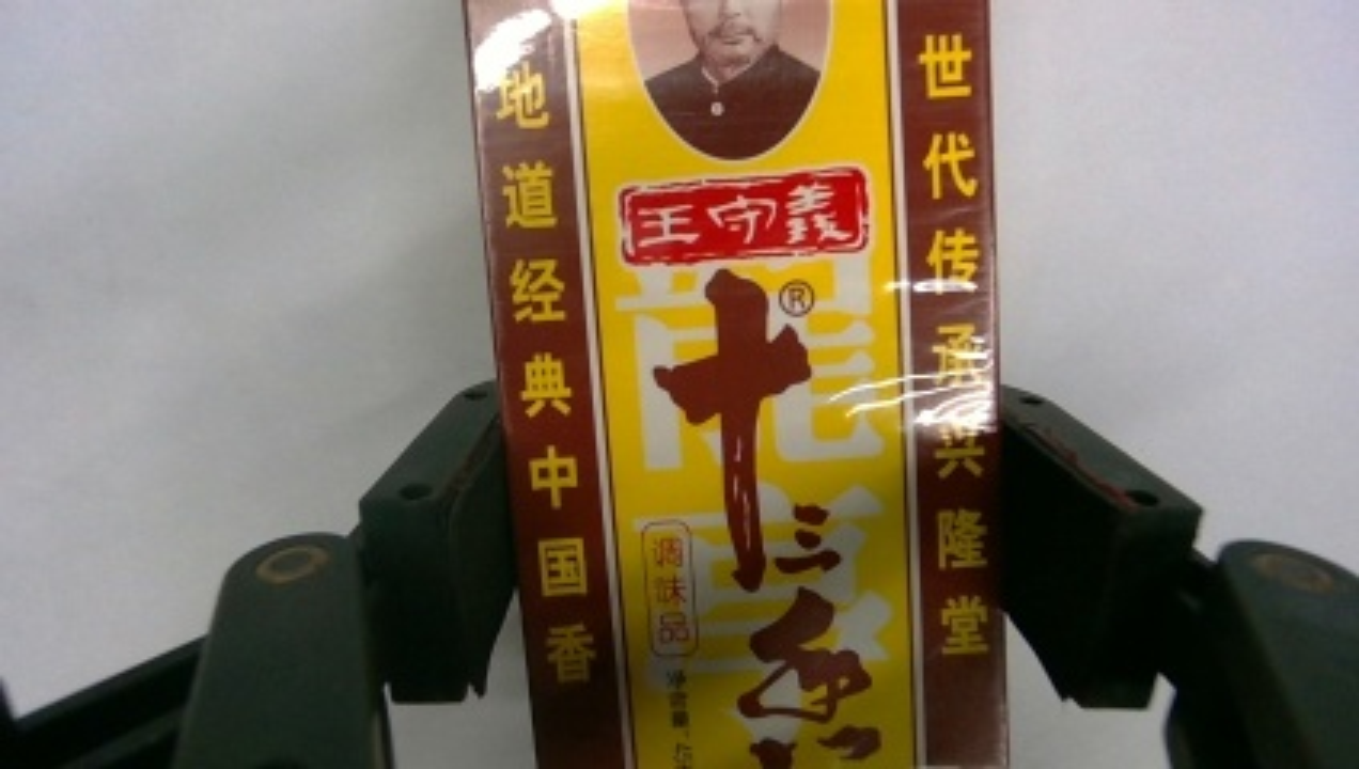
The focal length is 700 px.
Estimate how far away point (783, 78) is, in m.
0.070
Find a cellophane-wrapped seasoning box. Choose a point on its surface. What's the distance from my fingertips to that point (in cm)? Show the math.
Where the fingertips would meet: pixel (738, 431), depth ≈ 11.4 cm
Cellophane-wrapped seasoning box: pixel (732, 145), depth ≈ 7.0 cm
Ahead = object depth - fingertip depth = 7.0 - 11.4 = -4.4 cm
Right of the fingertips ≈ -0.4 cm
Down from the fingertips ≈ -3.2 cm
Total distance = √(ahead² + right² + down²) = √((-4.4)² + (-0.4)² + (-3.2)²) = 5.5 cm
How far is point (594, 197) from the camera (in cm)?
7.1
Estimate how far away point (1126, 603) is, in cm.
6.4
